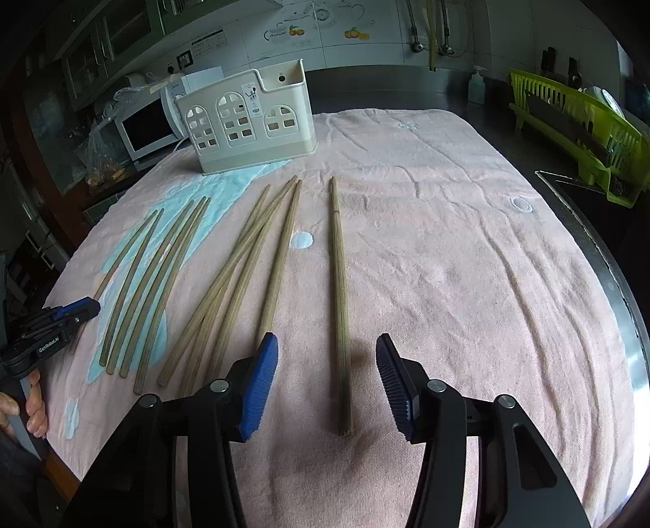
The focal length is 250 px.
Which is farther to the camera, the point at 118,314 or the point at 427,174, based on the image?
the point at 427,174

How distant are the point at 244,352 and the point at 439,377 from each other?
0.378 ft

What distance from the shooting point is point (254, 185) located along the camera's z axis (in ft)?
0.94

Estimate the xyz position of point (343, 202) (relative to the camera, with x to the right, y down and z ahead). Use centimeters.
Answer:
(1.8, -7.0, 22.8)

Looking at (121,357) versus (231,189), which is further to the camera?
(231,189)

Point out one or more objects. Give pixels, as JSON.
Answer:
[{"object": "green dish rack", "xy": [581, 122]}]

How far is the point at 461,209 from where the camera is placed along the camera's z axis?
0.20m

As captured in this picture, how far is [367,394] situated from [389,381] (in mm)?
31

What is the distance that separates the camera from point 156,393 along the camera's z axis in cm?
13.1

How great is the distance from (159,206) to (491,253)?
0.42 meters

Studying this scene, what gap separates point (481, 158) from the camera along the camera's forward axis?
266 millimetres

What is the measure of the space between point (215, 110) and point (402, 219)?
29.1 cm

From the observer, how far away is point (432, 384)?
0.07 metres

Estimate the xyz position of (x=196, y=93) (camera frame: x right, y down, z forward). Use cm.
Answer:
(-17.8, -25.5, 24.4)

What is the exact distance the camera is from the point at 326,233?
20.4 centimetres

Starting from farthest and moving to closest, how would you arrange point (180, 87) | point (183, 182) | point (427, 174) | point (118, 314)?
1. point (180, 87)
2. point (183, 182)
3. point (427, 174)
4. point (118, 314)

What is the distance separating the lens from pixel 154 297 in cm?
19.0

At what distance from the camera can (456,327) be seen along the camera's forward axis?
13.2cm
